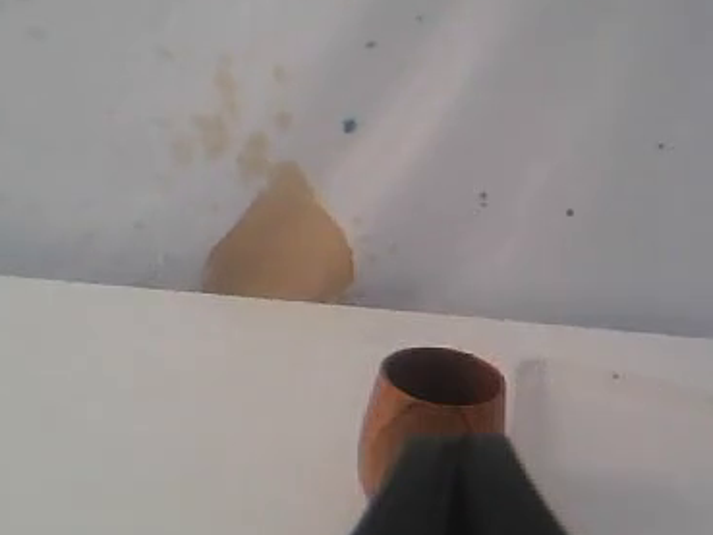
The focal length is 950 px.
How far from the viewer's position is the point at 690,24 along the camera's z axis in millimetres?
587

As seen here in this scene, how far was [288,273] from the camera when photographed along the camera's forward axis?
650 millimetres

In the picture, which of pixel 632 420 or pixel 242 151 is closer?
pixel 632 420

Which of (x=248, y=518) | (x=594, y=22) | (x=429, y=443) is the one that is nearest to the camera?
(x=429, y=443)

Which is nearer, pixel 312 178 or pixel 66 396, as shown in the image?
pixel 66 396

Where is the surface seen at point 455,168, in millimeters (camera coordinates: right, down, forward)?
(65, -65, 624)

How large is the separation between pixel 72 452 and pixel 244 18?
27.8 cm

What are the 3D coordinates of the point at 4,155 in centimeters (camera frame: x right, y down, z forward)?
(-21.7, -7.0, 61.5)

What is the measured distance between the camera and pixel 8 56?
1.942 ft

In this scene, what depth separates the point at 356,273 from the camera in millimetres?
652

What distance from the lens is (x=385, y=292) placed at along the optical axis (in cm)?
65.8

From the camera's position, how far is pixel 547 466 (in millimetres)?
477

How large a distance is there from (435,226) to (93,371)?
0.238 m

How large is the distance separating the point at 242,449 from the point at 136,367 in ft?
0.323

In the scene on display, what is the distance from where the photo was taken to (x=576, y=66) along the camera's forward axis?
59.8 centimetres

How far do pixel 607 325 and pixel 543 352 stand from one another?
0.087 metres

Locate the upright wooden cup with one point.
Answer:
(439, 400)

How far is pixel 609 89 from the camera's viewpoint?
604 mm
